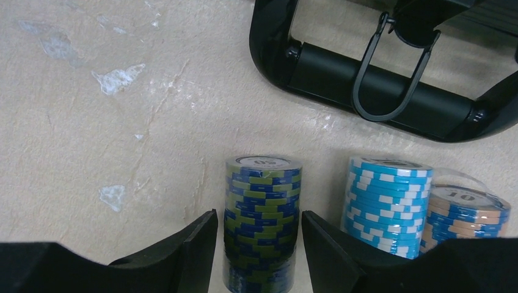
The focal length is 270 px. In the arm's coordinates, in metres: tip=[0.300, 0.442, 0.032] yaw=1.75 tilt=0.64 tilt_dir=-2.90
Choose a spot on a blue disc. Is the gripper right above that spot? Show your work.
Blue disc: pixel (398, 179)
Where the gripper would land: (259, 215)
Error right in the picture ≈ 0.063 m
Error up in the picture ≈ 0.025 m
Picture right, in the arm's axes = (cos(yaw), sin(yaw)) = (cos(1.75), sin(1.75)) = (-0.178, 0.984)
Picture up, in the arm's axes = (-sin(yaw), cos(yaw)) = (-0.984, -0.178)
Move = error right · picture right + error up · picture up = 0.063 · (-0.178, 0.984) + 0.025 · (-0.984, -0.178) = (-0.036, 0.058) m
Target = tip + move = (0.300, 0.442) + (-0.036, 0.058) = (0.264, 0.500) m
Length of the move = √((-0.036)² + 0.058²) = 0.068 m
Lined up (within 0.02 m)? 0.068 ≥ 0.02, so no
